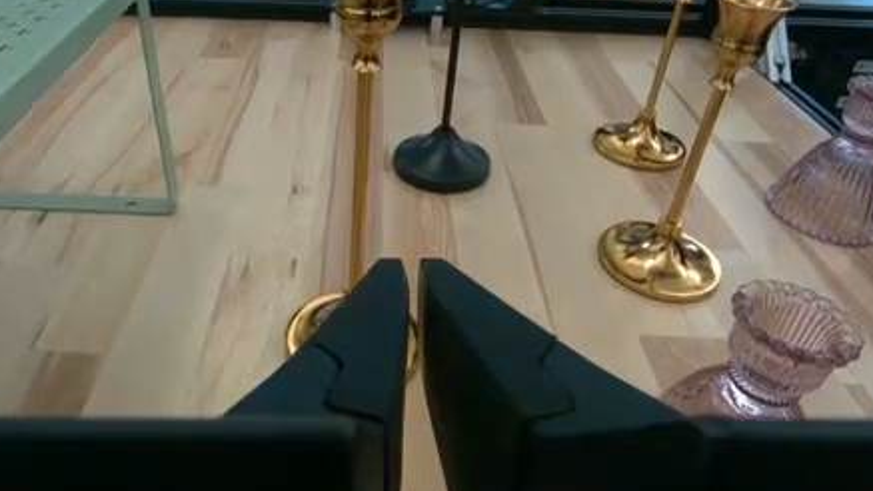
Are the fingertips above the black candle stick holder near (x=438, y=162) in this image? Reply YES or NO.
NO
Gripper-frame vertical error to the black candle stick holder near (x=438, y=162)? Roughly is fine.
down 87 mm
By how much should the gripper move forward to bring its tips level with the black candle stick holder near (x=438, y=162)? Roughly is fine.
334 mm
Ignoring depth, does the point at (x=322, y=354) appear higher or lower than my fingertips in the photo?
lower
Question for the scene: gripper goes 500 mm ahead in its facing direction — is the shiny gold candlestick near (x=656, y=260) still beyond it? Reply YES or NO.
NO
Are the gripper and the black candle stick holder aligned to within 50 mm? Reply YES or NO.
NO
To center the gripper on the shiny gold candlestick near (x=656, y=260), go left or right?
right
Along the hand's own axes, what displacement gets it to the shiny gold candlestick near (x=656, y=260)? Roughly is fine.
right 163 mm, down 115 mm, forward 238 mm
